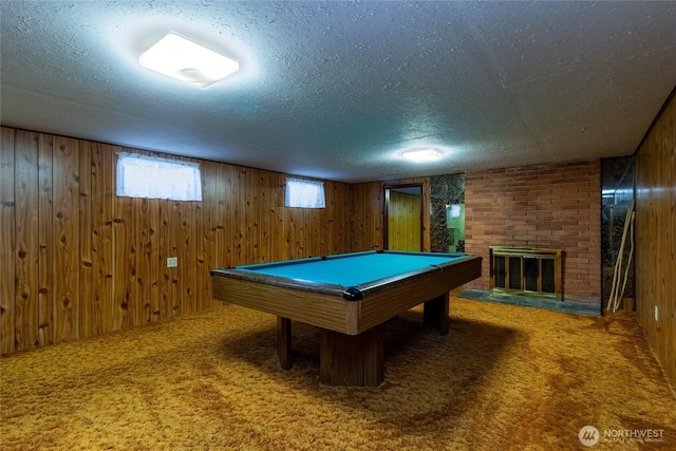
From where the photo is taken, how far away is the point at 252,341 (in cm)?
307

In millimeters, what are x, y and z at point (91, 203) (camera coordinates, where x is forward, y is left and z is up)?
(3180, 2426, 218)

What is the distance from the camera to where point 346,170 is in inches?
195

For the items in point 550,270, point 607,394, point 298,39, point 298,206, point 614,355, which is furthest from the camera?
point 298,206

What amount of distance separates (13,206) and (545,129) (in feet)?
15.1

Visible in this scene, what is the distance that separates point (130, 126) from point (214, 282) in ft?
4.93

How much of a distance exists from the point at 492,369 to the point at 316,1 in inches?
102

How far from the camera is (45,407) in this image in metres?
1.96

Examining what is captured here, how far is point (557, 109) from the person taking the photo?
2307 millimetres

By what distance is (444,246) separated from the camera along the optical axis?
5336mm

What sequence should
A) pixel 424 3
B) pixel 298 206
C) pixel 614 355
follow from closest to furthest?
pixel 424 3
pixel 614 355
pixel 298 206

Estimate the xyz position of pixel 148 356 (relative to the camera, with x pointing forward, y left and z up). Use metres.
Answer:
(2.70, 1.59, -1.10)

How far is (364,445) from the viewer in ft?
5.32

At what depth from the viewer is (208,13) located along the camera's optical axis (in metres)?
1.24

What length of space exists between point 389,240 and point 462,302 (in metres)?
2.17

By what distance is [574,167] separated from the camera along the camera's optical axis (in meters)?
4.29

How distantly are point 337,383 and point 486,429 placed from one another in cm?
95

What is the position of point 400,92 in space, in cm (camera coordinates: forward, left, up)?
(201, -39, 83)

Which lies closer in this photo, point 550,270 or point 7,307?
point 7,307

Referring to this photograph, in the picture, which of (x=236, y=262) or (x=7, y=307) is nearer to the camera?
(x=7, y=307)

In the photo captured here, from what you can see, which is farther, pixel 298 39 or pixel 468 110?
pixel 468 110

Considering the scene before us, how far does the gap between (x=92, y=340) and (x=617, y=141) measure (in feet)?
18.0

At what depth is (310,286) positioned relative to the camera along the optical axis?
186 centimetres
